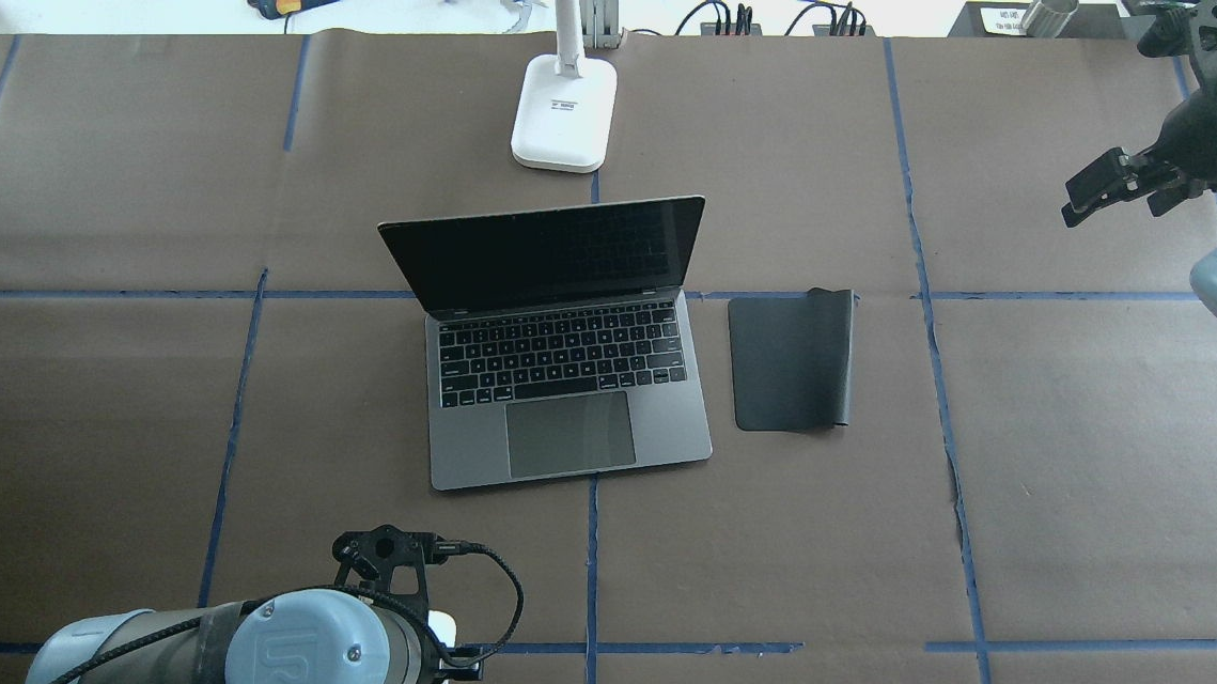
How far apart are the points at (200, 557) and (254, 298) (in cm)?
30.4
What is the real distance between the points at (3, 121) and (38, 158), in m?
0.09
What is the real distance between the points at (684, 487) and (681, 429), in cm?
6.4
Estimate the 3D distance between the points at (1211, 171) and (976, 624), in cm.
46.2
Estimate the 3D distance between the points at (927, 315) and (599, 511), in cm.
45.7
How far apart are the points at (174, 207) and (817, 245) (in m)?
0.80
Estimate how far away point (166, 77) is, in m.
1.01
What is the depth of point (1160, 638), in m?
0.77
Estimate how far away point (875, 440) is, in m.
0.83
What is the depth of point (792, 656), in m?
0.76
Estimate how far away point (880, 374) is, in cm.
86.4
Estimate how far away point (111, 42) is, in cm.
103.0
